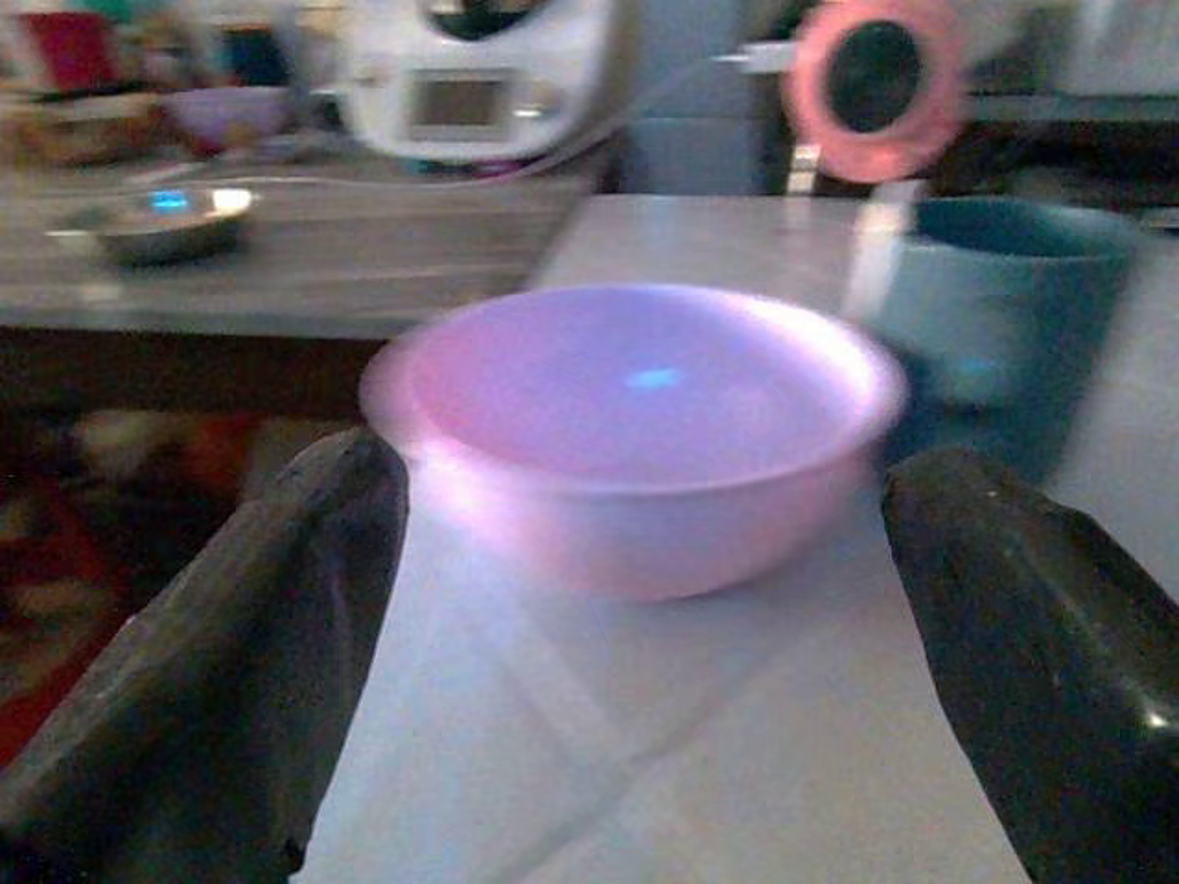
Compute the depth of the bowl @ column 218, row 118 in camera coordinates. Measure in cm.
about 90 cm
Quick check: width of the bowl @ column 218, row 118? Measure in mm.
about 66 mm
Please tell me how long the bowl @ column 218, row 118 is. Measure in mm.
about 135 mm
